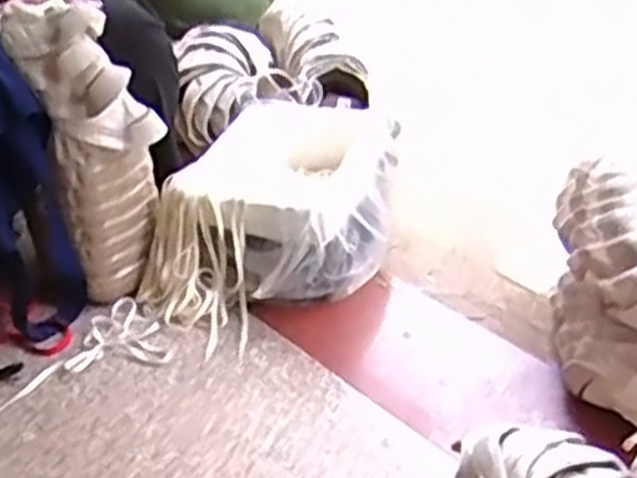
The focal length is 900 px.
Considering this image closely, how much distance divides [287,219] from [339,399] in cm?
28.1

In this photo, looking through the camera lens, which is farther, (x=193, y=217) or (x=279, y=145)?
(x=279, y=145)

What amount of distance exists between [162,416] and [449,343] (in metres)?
0.41

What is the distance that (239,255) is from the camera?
1.37 meters

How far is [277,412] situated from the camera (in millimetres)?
1183

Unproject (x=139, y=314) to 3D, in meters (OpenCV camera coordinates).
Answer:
(-0.279, 0.118, 1.395)

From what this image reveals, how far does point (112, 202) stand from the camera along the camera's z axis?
53.91 inches

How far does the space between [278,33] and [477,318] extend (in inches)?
33.10

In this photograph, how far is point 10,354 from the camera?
4.409 ft

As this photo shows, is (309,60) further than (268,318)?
Yes

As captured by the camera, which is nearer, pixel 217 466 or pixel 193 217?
pixel 217 466

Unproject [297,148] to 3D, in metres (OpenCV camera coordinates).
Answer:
(-0.038, -0.161, 1.605)

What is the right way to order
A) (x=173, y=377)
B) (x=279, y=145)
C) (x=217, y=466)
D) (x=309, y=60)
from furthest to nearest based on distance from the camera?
1. (x=309, y=60)
2. (x=279, y=145)
3. (x=173, y=377)
4. (x=217, y=466)

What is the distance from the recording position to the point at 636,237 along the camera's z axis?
41.38 inches

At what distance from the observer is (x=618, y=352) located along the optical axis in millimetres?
1086

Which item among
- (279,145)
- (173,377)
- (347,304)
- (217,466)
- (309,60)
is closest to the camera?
(217,466)

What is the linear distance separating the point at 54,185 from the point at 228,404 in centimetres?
41.1

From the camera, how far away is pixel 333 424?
1.16m

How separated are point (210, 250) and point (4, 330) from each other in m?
0.34

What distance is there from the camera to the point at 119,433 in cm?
118.1

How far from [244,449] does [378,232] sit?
43.7cm

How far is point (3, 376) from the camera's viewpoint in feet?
4.29

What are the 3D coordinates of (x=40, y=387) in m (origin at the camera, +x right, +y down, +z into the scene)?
(-0.395, 0.211, 1.265)
